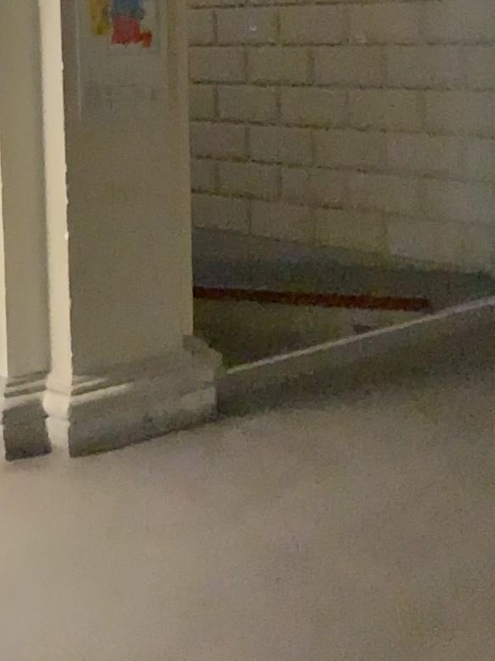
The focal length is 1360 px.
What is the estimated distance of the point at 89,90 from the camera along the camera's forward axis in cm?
483

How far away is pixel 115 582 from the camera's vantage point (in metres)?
3.83

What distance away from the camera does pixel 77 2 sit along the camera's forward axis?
474 cm

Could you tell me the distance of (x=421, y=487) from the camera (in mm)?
4490

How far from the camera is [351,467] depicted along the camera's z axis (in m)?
4.67

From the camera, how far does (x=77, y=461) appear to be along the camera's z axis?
487 cm
